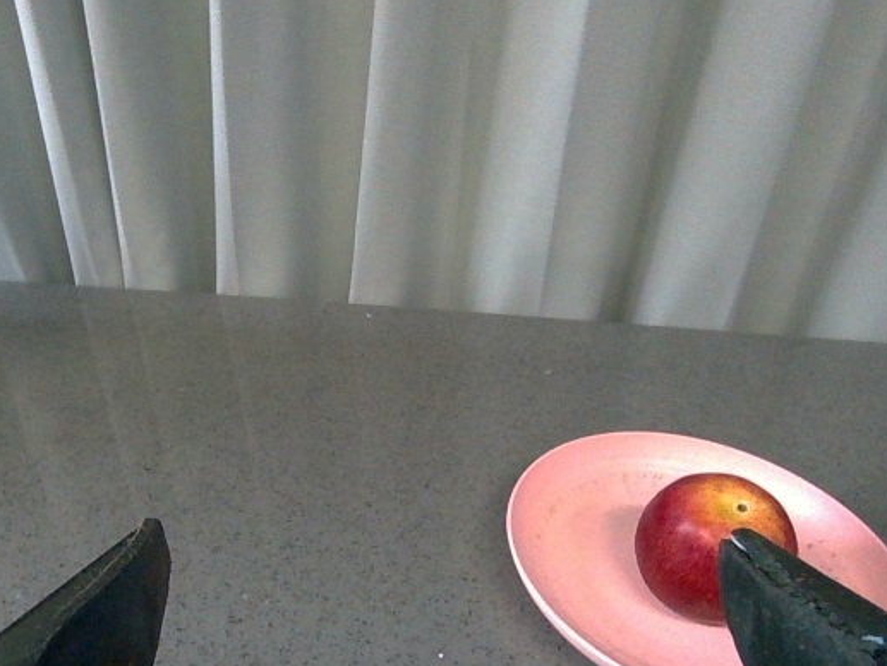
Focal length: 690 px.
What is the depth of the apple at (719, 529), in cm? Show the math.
Real size: about 8.0 cm
Edge pixels: (654, 592), (762, 489)
Apparent size = sqrt((762 - 654)^2 + (592 - 489)^2) = 149 px
Distance from the camera = focal length * real size / apparent size = 690 * 8.0 / 149 = 37.0 cm
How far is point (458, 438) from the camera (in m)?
0.54
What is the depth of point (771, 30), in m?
0.56
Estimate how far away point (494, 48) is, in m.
0.60
